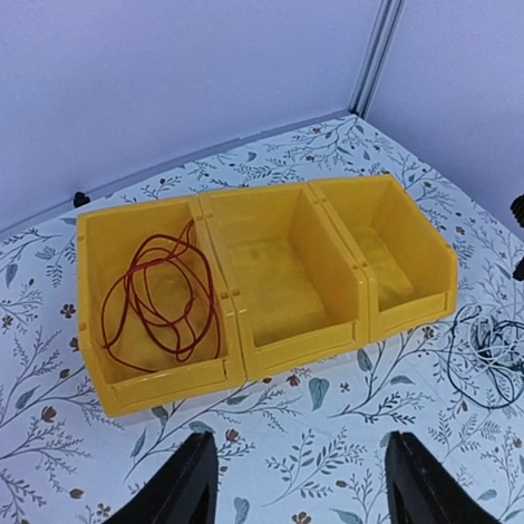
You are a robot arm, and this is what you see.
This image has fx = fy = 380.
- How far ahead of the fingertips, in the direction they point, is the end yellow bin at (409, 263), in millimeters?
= 334
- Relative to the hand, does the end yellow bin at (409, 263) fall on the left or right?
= right
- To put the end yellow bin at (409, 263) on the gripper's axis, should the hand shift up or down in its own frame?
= down
